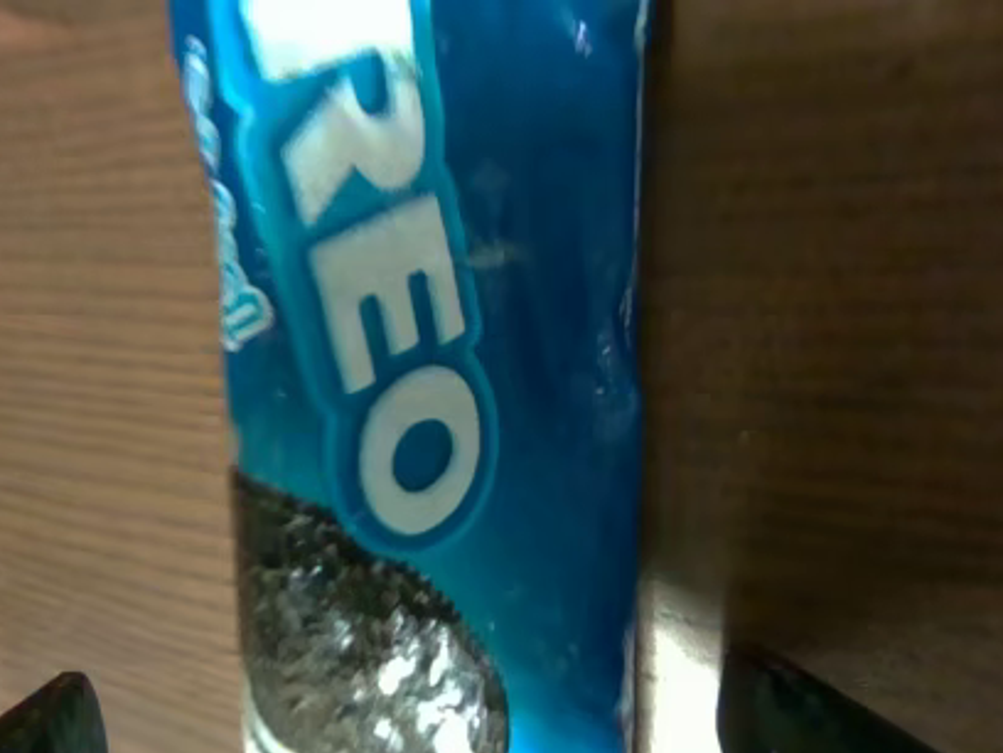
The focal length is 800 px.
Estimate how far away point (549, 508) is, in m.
0.08
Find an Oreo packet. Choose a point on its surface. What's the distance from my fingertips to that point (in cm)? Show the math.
Where the fingertips would meet: pixel (387, 733), depth ~ 9.5 cm
Oreo packet: pixel (421, 124), depth ~ 7.2 cm
Forward = object depth - fingertip depth = 7.2 - 9.5 = -2.3 cm
Right of the fingertips ~ 0.3 cm
Down from the fingertips ~ -6.3 cm
Straight-line distance = sqrt(forward**2 + right**2 + down**2) = sqrt((-2.3)**2 + 0.3**2 + (-6.3)**2) = 6.7 cm
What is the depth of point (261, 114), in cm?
7.4
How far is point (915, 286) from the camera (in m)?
0.08
